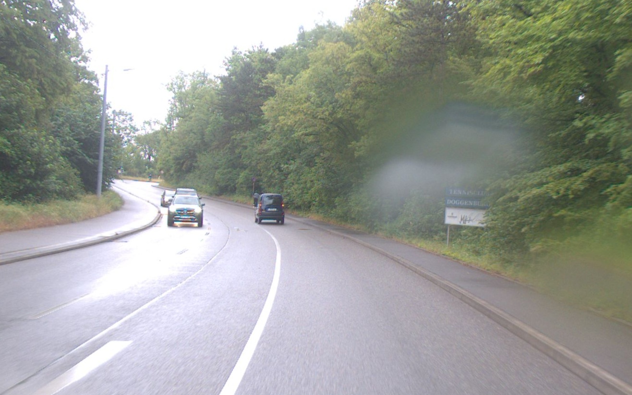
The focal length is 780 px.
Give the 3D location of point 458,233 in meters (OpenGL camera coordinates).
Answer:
(5.10, -1.23, -27.50)

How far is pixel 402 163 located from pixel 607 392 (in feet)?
89.5

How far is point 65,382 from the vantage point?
6721 mm

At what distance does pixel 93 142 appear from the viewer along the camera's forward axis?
191ft

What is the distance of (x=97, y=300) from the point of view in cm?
1221

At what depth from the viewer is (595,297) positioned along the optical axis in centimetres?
1121

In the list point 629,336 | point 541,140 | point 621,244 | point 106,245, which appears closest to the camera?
point 629,336

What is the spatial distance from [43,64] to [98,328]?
3823 cm

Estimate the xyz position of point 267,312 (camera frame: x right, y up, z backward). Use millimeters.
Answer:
(-689, -1571, -11126)

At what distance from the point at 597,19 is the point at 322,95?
27915 mm

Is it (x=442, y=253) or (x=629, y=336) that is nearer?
(x=629, y=336)

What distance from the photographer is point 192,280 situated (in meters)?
16.1

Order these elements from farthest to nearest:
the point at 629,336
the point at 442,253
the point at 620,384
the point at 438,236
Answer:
1. the point at 438,236
2. the point at 442,253
3. the point at 629,336
4. the point at 620,384

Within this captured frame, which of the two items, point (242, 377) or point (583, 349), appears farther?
point (583, 349)

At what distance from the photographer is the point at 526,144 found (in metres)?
22.2

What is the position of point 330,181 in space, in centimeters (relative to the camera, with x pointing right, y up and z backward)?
(98, 103, -5160)

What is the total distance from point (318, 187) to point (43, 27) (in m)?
18.6

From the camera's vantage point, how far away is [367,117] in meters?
39.7

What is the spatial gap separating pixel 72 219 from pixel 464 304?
86.3ft

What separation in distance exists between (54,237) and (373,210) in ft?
47.8

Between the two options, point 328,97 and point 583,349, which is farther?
point 328,97

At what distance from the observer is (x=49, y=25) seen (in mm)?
42980

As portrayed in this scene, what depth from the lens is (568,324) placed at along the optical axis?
9.46 m
